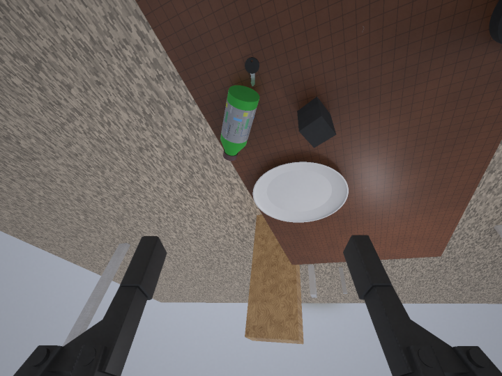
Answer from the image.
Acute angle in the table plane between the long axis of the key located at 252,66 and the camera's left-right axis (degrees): 68
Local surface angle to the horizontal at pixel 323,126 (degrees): 1
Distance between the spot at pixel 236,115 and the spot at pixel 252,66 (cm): 8
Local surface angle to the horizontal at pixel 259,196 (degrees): 20
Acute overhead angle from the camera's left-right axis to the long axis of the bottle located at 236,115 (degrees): 76
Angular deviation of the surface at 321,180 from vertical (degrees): 90
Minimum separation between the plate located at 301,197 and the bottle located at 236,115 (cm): 8
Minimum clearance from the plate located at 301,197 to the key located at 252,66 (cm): 17
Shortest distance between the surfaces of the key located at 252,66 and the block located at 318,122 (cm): 9
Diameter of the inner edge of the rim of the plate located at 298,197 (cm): 23
